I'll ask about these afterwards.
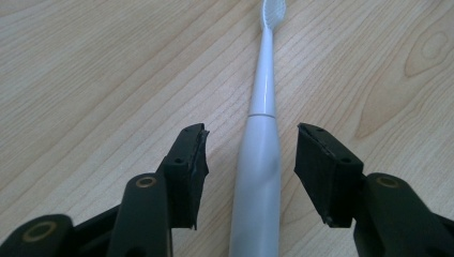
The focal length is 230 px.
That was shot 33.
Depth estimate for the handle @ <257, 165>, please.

About 12.8 centimetres

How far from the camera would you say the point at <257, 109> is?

About 14.0 centimetres

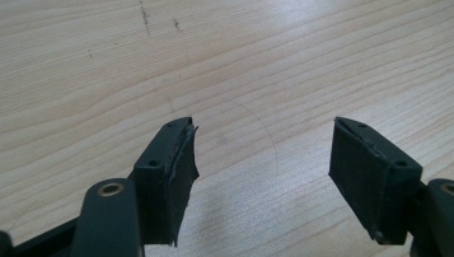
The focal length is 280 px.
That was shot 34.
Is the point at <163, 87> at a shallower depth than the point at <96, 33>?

Yes

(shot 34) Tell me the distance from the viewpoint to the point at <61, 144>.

About 16.0 centimetres

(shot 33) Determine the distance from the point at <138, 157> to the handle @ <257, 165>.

About 7.2 centimetres

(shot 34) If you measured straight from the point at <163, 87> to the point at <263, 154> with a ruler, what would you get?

About 7.7 centimetres

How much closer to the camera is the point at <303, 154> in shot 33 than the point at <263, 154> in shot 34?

5.3 centimetres

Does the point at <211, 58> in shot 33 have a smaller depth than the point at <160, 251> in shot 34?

No

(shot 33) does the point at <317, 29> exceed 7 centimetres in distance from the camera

Yes

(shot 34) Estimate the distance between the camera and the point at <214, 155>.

About 14.9 centimetres

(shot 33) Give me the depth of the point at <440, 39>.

About 16.0 centimetres

